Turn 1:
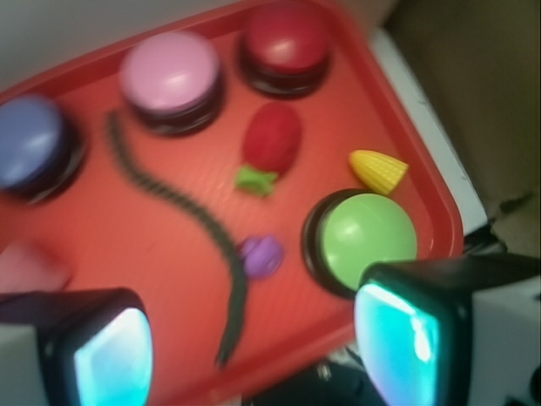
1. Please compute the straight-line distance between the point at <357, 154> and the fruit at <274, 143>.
7.7 centimeters
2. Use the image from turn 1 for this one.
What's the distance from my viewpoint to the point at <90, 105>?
24.0 centimeters
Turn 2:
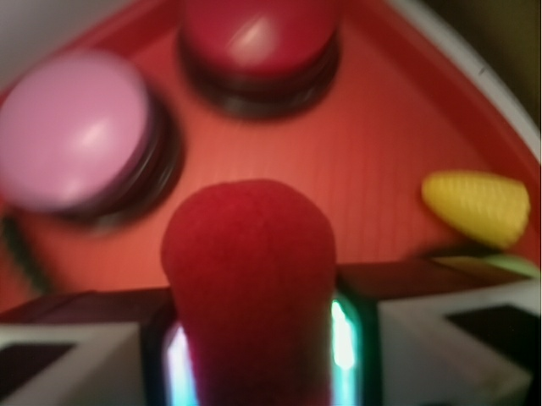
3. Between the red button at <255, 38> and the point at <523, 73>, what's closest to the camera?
the red button at <255, 38>
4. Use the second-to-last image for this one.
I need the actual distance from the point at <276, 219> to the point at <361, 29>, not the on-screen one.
20.5 centimeters
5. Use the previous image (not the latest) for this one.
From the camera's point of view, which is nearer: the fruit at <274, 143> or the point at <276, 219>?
the fruit at <274, 143>
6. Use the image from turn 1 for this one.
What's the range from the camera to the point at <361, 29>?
26.1 centimeters
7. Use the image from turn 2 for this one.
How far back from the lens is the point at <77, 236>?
13.5 centimeters
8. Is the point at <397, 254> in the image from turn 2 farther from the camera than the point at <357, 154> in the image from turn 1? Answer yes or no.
no
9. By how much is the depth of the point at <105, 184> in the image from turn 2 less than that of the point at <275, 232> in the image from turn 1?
12.1 centimeters
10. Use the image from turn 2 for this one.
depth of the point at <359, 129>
15.0 centimeters
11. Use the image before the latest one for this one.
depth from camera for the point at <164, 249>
22.2 centimeters
